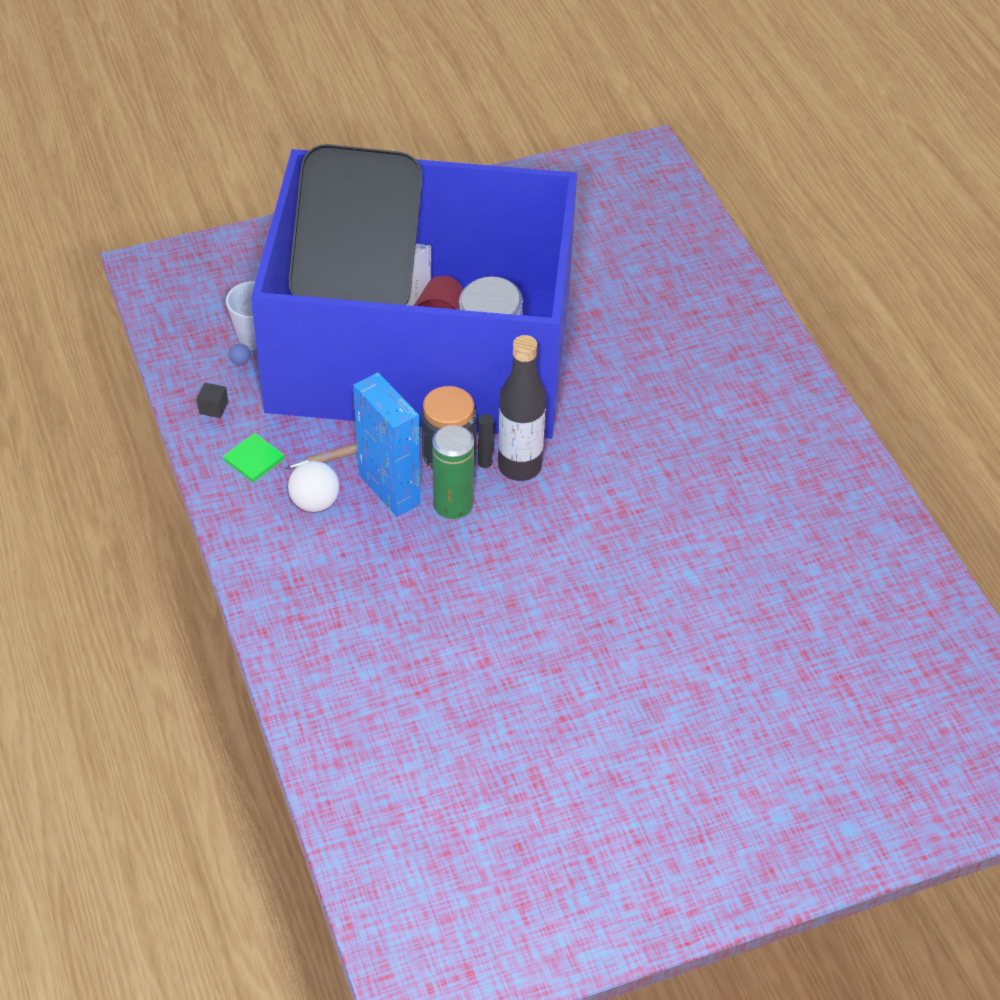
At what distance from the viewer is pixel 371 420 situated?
2357 mm

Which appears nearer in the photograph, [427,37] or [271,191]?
[271,191]

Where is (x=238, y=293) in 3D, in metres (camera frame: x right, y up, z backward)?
(-0.370, 0.292, -2.617)

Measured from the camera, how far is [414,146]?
3891 millimetres

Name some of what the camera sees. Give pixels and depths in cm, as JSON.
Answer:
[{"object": "cube", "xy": [212, 400], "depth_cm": 252.8}, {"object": "tile", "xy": [253, 457], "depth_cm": 249.3}]

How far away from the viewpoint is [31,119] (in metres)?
3.92

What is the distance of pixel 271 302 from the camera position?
239.2cm

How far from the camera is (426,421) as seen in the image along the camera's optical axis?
2437mm

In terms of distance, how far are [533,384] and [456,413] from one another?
0.12 meters

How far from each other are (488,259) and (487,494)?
405 millimetres

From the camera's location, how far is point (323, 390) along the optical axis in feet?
8.23

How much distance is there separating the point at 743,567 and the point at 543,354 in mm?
380

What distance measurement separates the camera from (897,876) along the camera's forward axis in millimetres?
2116

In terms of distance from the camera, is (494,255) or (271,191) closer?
(494,255)

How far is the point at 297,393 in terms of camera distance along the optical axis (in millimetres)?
2520

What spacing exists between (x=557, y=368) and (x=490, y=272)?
30.2cm

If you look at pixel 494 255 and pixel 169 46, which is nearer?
pixel 494 255

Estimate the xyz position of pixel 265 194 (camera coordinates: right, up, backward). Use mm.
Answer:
(-479, 625, -3784)
